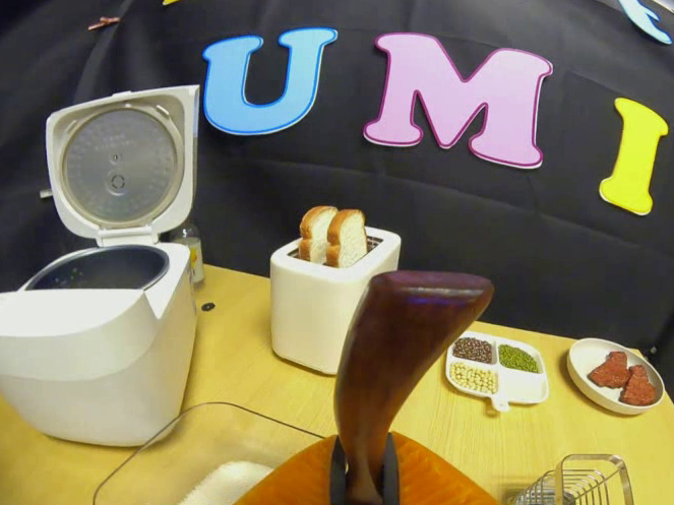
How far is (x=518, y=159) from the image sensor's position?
1.814ft

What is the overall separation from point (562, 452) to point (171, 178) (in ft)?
2.038

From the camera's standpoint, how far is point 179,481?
8.23 inches

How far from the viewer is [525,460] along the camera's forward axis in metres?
0.244

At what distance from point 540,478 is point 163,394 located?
344mm

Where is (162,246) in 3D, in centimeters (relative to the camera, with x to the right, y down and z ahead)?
(-23.9, -1.6, 40.0)

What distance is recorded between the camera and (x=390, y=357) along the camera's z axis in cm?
7.9

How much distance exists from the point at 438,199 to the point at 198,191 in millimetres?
556

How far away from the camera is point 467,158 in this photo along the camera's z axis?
0.584m

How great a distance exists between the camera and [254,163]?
0.693 metres

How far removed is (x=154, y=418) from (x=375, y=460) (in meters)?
0.239

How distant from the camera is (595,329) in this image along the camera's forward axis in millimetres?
590

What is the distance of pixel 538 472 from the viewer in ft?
0.728

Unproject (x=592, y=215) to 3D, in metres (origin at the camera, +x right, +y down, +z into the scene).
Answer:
(0.534, -0.110, 0.533)

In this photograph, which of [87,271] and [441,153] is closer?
[87,271]

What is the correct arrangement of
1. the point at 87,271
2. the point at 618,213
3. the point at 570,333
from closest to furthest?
1. the point at 87,271
2. the point at 618,213
3. the point at 570,333

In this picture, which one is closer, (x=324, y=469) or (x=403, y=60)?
(x=324, y=469)

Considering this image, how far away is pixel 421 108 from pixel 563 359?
0.592 metres

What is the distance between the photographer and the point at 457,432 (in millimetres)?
300

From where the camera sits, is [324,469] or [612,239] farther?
[612,239]

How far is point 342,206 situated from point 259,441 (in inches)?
20.73

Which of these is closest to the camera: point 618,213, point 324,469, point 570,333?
point 324,469

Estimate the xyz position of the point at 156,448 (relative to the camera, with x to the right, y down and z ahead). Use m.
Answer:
(-0.199, 0.223, 0.243)
